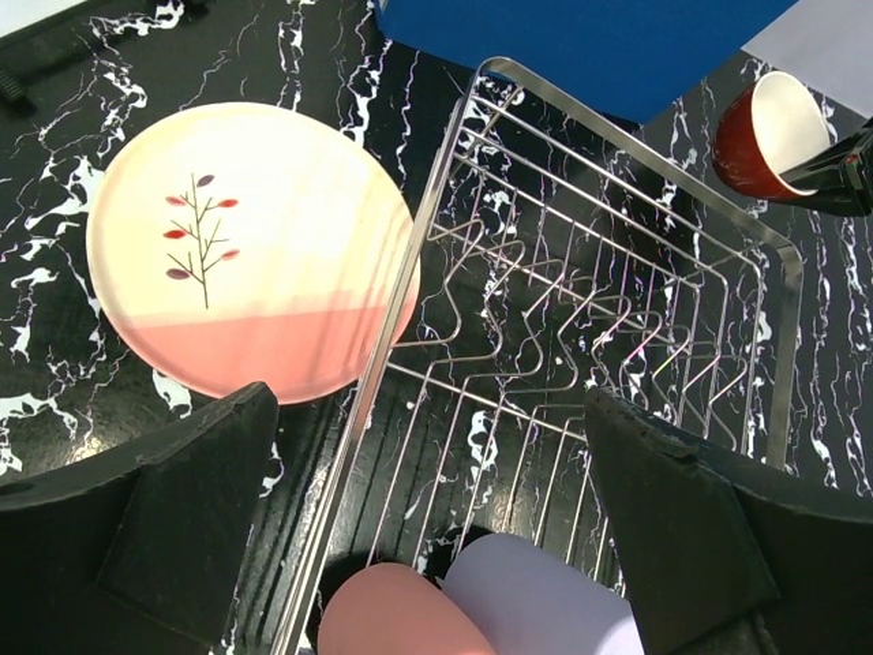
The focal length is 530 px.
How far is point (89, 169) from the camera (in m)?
0.340
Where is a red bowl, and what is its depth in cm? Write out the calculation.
Pixel: (774, 128)
Endpoints: (756, 196), (790, 76)
Span in pixels = sqrt((790 - 756)^2 + (196 - 76)^2) = 125 px
True span ≈ 12.0 cm
Depth = focal length * true span / span in pixels = 530 * 12.0 / 125 = 50.9 cm
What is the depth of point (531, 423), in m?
0.416
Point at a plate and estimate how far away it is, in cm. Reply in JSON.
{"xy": [247, 235], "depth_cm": 35.1}
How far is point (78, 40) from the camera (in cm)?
35.4
